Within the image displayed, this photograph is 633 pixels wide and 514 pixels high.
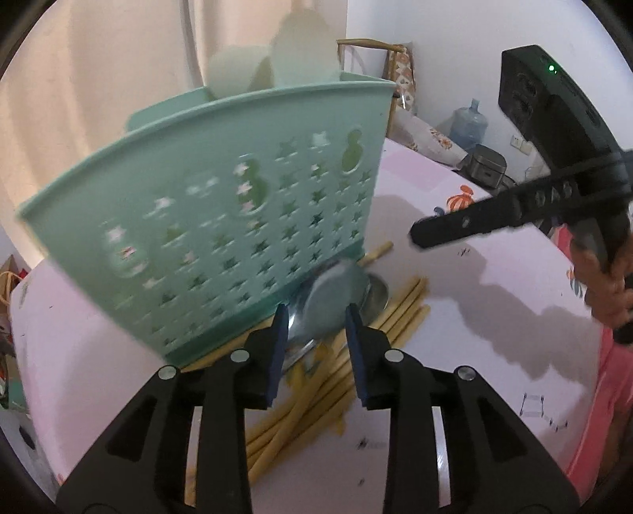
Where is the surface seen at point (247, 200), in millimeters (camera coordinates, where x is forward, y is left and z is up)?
(103, 33, 26)

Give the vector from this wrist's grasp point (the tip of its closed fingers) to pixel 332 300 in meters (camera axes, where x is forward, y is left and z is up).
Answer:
(0.034, -0.007, 0.006)

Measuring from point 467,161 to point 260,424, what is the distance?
187.3 cm

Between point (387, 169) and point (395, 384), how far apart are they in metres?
0.34

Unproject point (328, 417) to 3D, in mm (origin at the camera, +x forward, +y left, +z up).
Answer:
(132, -5, -103)

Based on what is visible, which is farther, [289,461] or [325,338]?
[325,338]

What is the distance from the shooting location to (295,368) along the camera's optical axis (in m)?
0.15

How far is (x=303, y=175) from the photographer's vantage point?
11.6 cm

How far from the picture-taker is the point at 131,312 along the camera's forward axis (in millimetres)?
90

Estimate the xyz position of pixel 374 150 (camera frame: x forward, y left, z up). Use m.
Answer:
(0.138, -0.032, 0.067)

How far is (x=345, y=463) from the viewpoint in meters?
0.11

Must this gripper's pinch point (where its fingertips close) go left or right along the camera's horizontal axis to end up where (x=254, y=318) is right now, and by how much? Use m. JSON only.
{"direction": "left", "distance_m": 0.048}

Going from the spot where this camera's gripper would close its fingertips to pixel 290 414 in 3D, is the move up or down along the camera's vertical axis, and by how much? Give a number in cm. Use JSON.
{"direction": "down", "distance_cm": 6.4}

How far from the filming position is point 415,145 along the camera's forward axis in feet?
4.92

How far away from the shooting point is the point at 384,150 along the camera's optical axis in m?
0.39

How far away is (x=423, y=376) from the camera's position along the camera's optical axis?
6.8cm

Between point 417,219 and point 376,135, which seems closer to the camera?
point 376,135

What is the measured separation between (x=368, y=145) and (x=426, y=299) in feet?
0.45

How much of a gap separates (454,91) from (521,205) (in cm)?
209.8

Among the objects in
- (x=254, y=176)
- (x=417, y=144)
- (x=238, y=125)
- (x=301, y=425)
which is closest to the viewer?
(x=238, y=125)

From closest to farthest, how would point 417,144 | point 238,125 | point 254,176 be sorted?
1. point 238,125
2. point 254,176
3. point 417,144

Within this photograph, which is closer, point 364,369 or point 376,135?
point 364,369

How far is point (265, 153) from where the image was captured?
9.4 centimetres

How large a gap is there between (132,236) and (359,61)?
6.136ft

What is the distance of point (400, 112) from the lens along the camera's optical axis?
1.45m

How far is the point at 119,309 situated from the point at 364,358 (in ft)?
0.37

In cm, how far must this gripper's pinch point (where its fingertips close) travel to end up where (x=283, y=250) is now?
4.7
